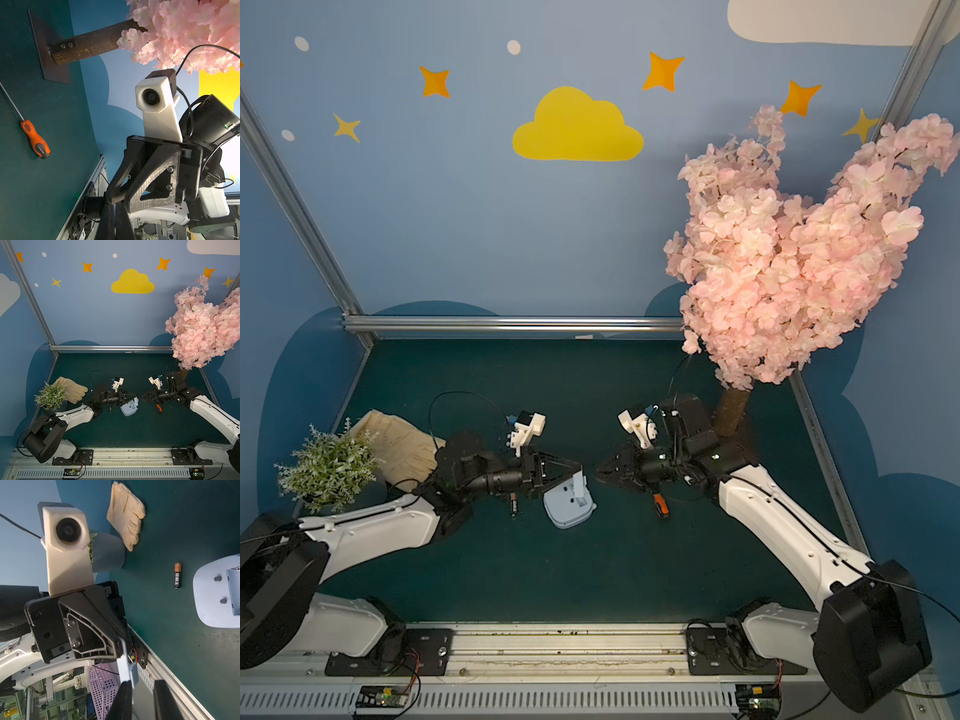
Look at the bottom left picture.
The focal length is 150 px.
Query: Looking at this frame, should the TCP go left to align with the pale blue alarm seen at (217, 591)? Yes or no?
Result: No
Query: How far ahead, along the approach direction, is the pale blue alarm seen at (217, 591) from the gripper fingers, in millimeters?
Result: 132 mm
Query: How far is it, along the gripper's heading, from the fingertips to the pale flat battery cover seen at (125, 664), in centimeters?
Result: 2.1 cm
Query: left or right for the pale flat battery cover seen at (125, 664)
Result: Left
